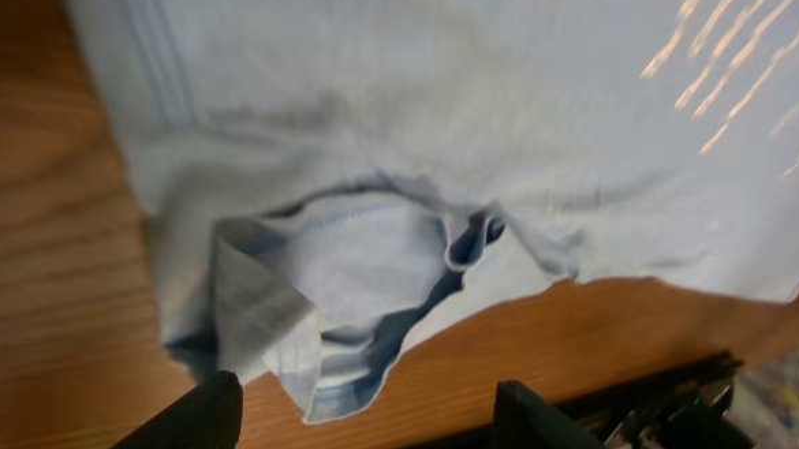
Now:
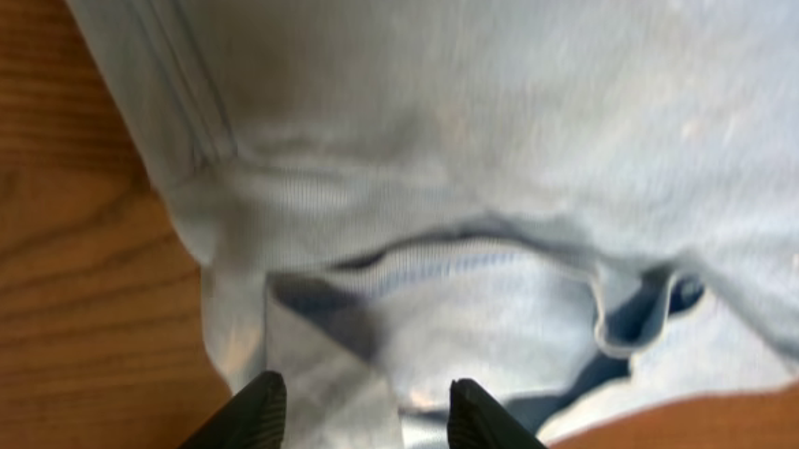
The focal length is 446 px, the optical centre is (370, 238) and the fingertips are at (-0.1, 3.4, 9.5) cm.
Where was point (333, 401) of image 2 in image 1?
[278, 326]
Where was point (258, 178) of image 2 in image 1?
[213, 142]
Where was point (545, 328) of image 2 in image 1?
[410, 260]
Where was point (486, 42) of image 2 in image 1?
[381, 50]
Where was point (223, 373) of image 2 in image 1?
[164, 310]
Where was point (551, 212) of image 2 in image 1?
[416, 173]
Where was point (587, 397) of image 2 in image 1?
[436, 308]
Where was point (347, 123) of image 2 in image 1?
[281, 100]
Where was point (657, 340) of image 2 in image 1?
[479, 261]
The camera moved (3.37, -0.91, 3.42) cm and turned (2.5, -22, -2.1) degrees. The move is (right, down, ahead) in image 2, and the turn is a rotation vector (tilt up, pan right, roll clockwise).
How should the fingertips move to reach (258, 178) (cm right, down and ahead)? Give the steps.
Match in image 1: (213, 142)
Lens distortion: small
With the camera's turn undone = (213, 142) rotated by (-2.5, 22, 2.1) degrees = (394, 165)
Disparity in x = 394 - 258 = 136 px
Pixels from centre = 394 - 370 = 24 px
Depth = (focal length * move right - pixels from centre * move ahead) / disparity = (446 * 3.37 - 24 * 3.42) / 136 = (1503.02 - 82.08) / 136 = 1420.94 / 136 = 10.4 cm
Right of the camera = (x - centre x) * depth / focal length = (258 - 370) * 10.4 / 446 = -2.6 cm
Down from the camera = (y - centre y) * depth / focal length = (178 - 238) * 10.4 / 446 = -1.4 cm
Offset = (right, down, depth) - fingertips = (-2.6, -1.4, 10.4) - (-0.1, 3.4, 9.5) = (-2.5, -4.8, 0.9) cm
Between the fingers? no
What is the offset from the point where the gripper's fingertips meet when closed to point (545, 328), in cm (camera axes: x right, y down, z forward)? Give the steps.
Match in image 1: (410, 260)
Lens distortion: small
With the camera's turn undone = (410, 260) rotated by (-2.5, 22, 2.1) degrees = (598, 289)
Disparity in x = 598 - 545 = 53 px
Pixels from centre = 598 - 370 = 228 px
Depth = (focal length * move right - pixels from centre * move ahead) / disparity = (446 * 3.37 - 228 * 3.42) / 53 = (1503.02 - 779.76) / 53 = 723.26 / 53 = 13.6 cm
Right of the camera = (x - centre x) * depth / focal length = (545 - 370) * 13.6 / 446 = 5.3 cm
Down from the camera = (y - centre y) * depth / focal length = (328 - 238) * 13.6 / 446 = 2.7 cm
Offset = (right, down, depth) - fingertips = (5.3, 2.7, 13.6) - (-0.1, 3.4, 9.5) = (5.4, -0.7, 4.1) cm
Between the fingers? no
